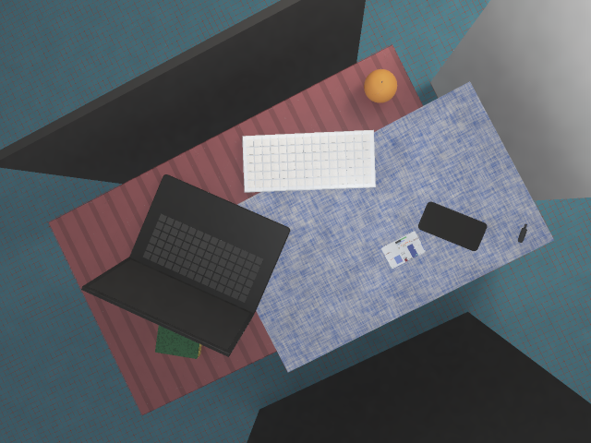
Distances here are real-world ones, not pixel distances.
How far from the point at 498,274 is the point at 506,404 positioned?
0.912 meters

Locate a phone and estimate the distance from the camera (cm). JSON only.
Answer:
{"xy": [452, 226], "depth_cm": 117.5}

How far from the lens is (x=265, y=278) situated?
1206mm

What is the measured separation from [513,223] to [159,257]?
0.815 meters

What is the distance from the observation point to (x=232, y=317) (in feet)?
3.774

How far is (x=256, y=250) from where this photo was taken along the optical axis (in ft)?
3.957

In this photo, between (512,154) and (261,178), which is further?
(512,154)

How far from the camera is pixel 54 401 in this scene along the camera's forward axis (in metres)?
2.217

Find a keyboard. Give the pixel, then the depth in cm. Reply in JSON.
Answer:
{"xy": [308, 161], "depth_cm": 118.8}

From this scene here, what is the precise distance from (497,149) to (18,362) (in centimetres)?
209.0

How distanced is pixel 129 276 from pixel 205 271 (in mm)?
169

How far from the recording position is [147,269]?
3.950ft

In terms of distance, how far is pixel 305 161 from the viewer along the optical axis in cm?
119.2

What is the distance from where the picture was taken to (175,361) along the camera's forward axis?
123.9cm

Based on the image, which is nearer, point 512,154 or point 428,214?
point 428,214

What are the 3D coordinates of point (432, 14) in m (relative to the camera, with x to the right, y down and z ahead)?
(0.543, -0.822, 2.070)

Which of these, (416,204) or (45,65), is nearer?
(416,204)

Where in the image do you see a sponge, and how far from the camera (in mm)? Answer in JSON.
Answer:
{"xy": [175, 344], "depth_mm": 1206}

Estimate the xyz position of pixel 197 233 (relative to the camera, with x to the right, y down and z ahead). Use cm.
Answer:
(-22.9, 2.7, 121.5)

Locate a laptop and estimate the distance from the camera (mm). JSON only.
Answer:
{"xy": [196, 266], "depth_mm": 1216}

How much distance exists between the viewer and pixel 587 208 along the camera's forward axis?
6.686 ft
